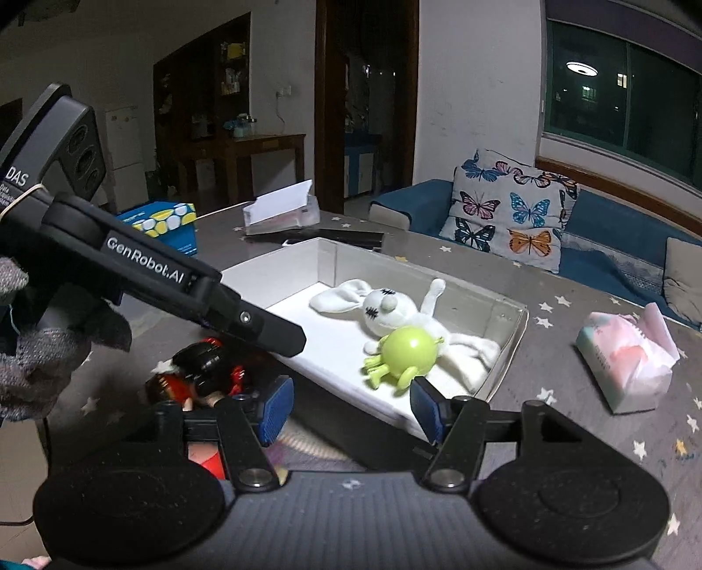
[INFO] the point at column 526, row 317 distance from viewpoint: 0.273 m
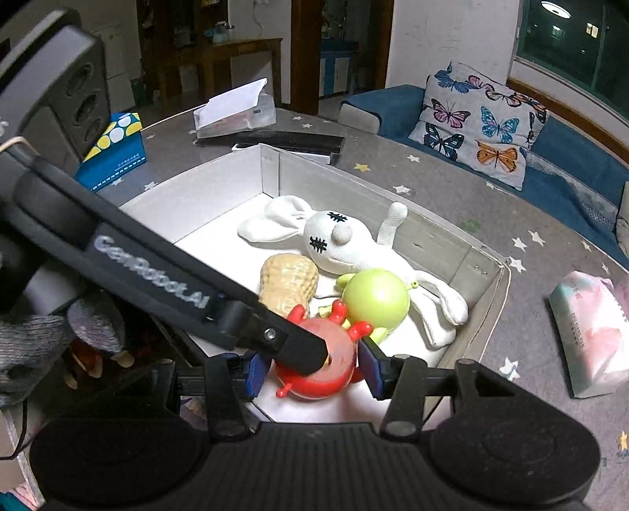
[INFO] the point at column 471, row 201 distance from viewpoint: 0.366 m
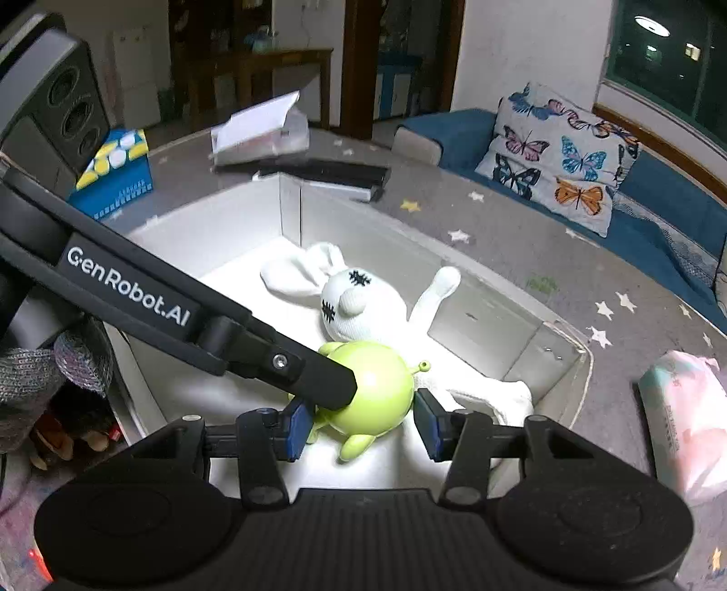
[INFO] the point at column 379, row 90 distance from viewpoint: 2.540 m
